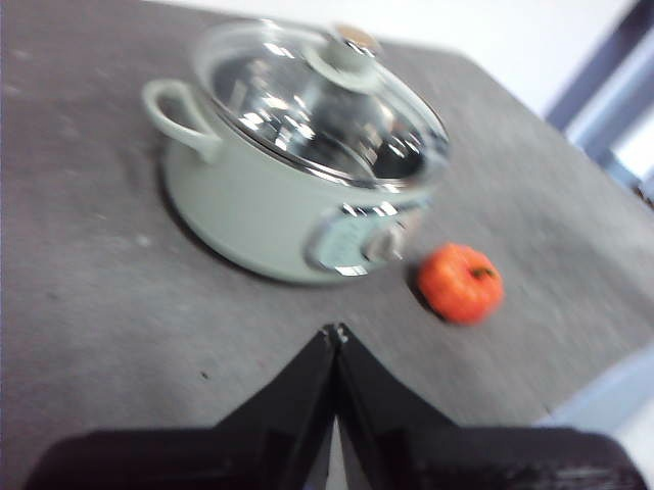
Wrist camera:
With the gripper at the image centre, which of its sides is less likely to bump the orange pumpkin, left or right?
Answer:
left
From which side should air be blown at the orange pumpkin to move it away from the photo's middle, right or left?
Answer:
left
